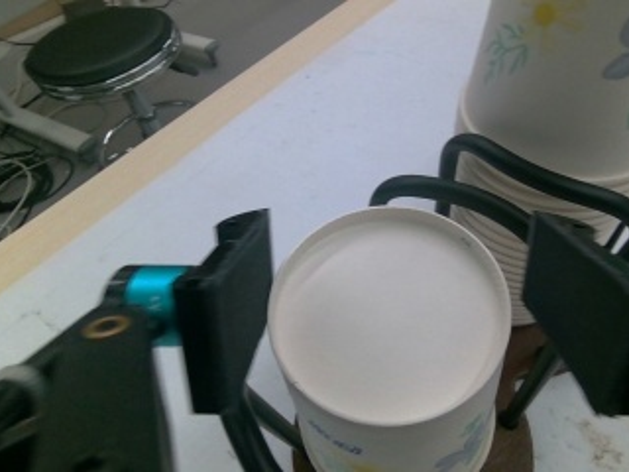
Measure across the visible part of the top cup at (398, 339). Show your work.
True size ≈ 4.7 cm
Edge pixels: (270, 339), (508, 339)
Size in pixels = 508 - 270 = 238 px
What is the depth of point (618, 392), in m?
0.074
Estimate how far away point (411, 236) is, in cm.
11.2
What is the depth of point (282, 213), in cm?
29.2
